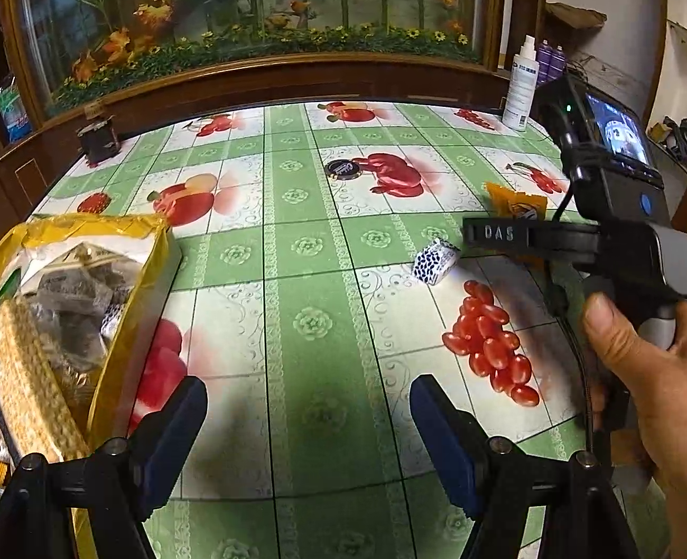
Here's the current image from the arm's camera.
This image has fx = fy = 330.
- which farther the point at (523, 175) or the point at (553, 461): The point at (523, 175).
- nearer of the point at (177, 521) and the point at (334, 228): The point at (177, 521).
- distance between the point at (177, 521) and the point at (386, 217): 25.0 cm.
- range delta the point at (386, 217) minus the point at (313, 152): -7.7 cm.
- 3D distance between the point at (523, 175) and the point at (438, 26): 105.3 cm.
